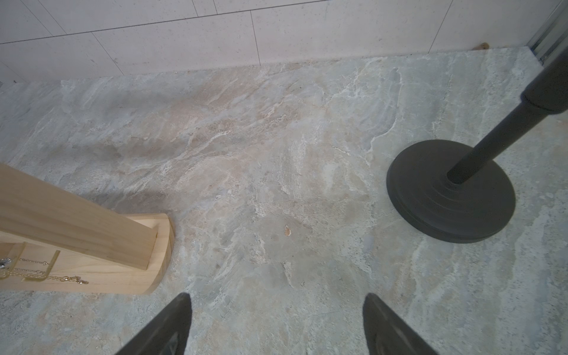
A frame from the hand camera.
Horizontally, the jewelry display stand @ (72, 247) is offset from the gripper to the left.
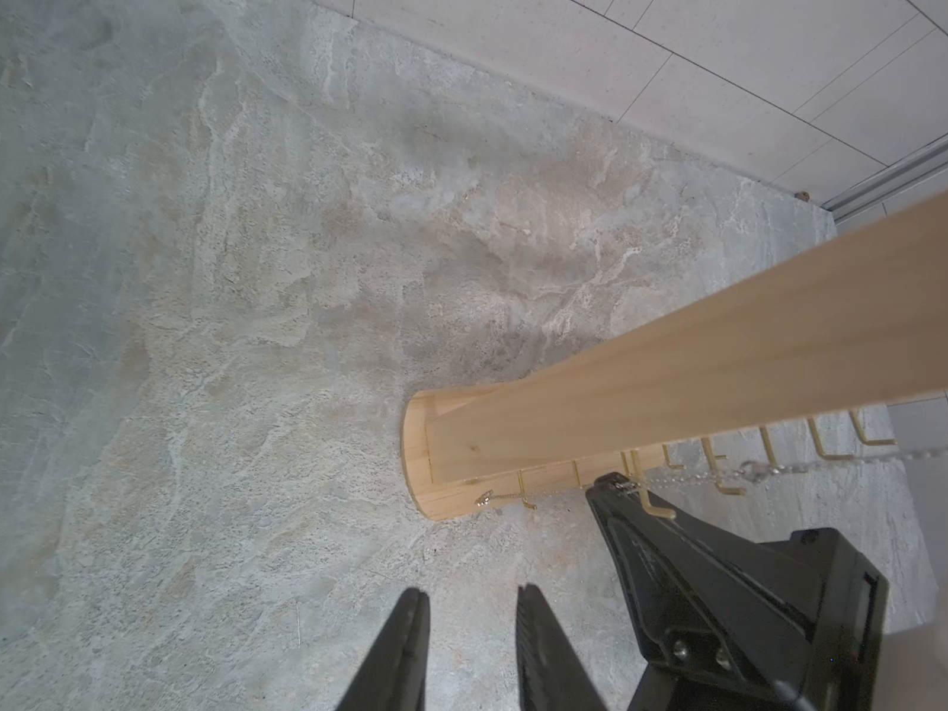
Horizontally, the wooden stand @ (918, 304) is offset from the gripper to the right.
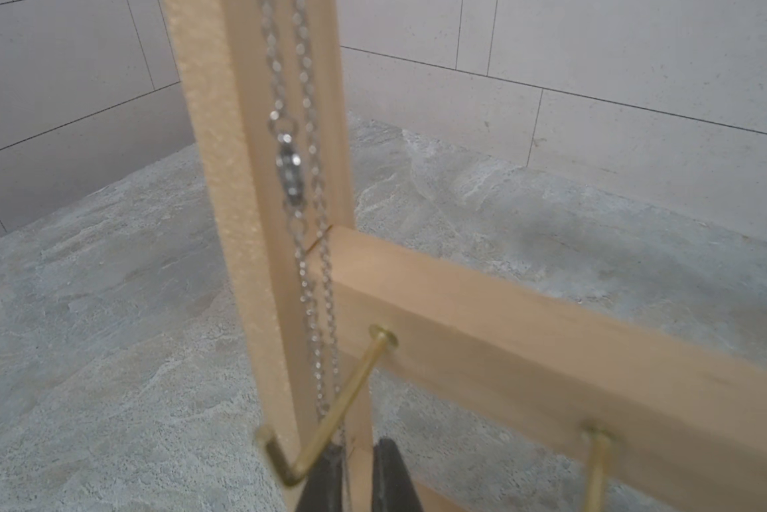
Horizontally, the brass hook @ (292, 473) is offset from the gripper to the left.
